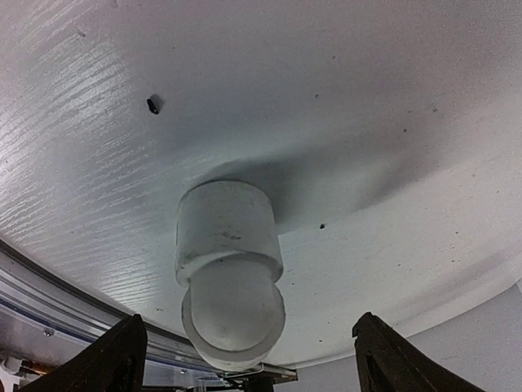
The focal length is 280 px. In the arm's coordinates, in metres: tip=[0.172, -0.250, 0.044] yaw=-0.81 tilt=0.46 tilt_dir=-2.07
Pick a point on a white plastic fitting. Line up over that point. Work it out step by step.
White plastic fitting: at (229, 261)
Where the gripper would land: (240, 232)
Gap right in the image ≈ -0.006 m
Gap up in the image ≈ 0.030 m (as if seen from straight overhead; perspective puts the point's pixel below the landing spot)
Image right, in the arm's axes = (cos(yaw), sin(yaw)) = (cos(-0.81), sin(-0.81)) = (0.689, -0.724)
Image up, in the arm's axes = (-sin(yaw), cos(yaw)) = (0.724, 0.689)
Move = gap right × image right + gap up × image up = -0.006 × (0.689, -0.724) + 0.030 × (0.724, 0.689) = (0.018, 0.025) m
New position = tip + move = (0.172, -0.250) + (0.018, 0.025) = (0.190, -0.225) m
Distance to move = √(0.018² + 0.025²) = 0.031 m
Already lined up (within 0.02 m)? 0.031 ≥ 0.02, so no
